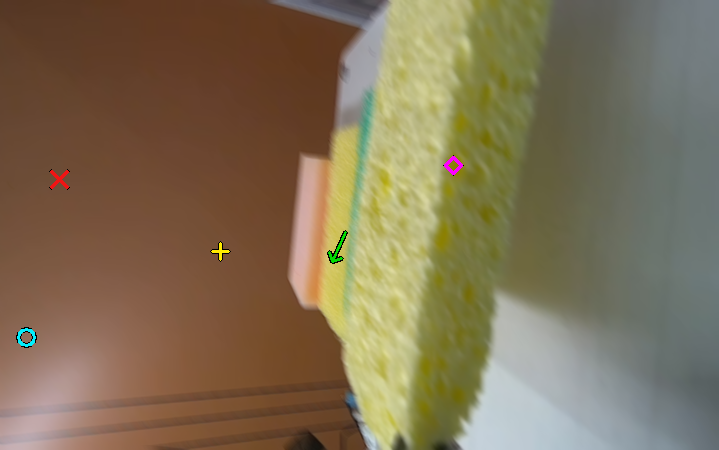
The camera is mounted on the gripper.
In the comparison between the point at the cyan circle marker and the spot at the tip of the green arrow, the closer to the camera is the spot at the tip of the green arrow.
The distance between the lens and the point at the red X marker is 64.7 centimetres.
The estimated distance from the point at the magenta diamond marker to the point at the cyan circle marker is 75.9 centimetres.
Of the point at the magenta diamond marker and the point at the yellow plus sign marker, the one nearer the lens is the point at the magenta diamond marker.
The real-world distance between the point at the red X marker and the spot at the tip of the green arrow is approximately 54.8 centimetres.
